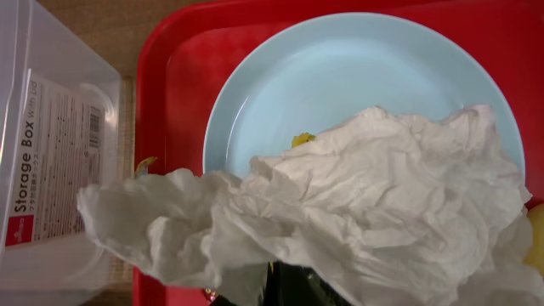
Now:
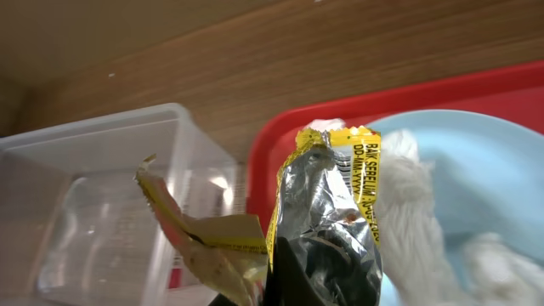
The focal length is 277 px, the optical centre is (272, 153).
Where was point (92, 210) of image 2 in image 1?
out of view
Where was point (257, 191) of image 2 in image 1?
[153, 111]
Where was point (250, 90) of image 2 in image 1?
out of view
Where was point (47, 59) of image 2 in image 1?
out of view
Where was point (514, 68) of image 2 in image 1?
out of view
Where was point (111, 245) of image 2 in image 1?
out of view
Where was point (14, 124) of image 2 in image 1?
out of view
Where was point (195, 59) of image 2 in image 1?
out of view
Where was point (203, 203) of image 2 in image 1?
[69, 123]
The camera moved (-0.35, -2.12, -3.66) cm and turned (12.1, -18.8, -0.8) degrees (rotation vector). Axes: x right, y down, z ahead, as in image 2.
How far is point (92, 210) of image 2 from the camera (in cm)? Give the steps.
Match in image 1: out of view, so can't triangulate
Depth ≈ 35.1 cm
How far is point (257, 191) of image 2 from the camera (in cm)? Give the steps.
Match in image 1: (153, 111)
Lens distortion: small
With the camera's turn undone = (153, 111) rotated by (-12.1, 18.8, 0.8) degrees = (251, 170)
Parallax in y = 170 - 191 = -21 px
Pixels from centre = 170 - 153 = 17 px
Depth = (focal length * move down - pixels from centre * move ahead) / parallax = (277 * (-2.12) - 17 * (-3.66)) / (-21) = (-587.24 - (-62.22)) / (-21) = -525.02 / (-21) = 25.0 cm
